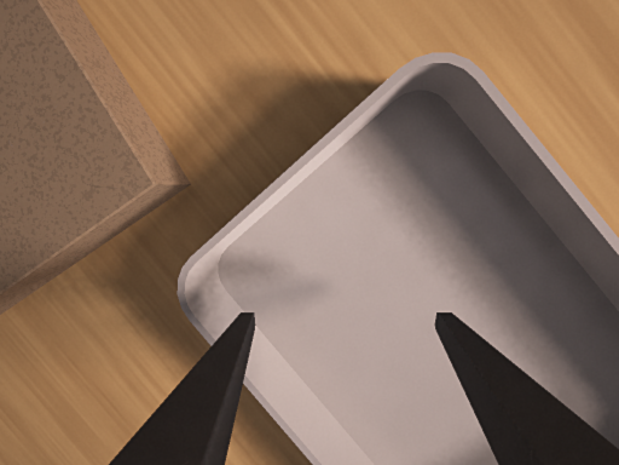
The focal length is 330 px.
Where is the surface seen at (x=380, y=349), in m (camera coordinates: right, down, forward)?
(0.031, 0.051, 0.145)

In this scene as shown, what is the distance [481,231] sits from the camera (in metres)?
0.13

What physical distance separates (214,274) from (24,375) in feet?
0.43

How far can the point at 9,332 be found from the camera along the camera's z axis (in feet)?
0.58

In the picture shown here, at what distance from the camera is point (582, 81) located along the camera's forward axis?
122mm

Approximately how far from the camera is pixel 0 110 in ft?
0.42

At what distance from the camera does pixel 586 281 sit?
129 mm

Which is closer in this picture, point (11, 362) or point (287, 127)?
point (287, 127)

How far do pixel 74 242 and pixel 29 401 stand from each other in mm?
118

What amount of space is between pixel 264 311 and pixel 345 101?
9.8cm

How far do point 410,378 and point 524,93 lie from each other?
0.407 ft

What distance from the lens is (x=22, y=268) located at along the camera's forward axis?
0.14 meters

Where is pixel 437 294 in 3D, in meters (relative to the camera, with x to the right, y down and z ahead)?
(0.053, 0.026, 0.138)

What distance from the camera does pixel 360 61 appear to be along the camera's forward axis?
132 mm

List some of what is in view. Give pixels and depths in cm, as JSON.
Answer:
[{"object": "tray", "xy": [406, 257], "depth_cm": 13.8}]

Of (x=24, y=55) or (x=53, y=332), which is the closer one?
(x=24, y=55)

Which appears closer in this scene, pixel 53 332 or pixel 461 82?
pixel 461 82

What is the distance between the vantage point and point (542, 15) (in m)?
0.12
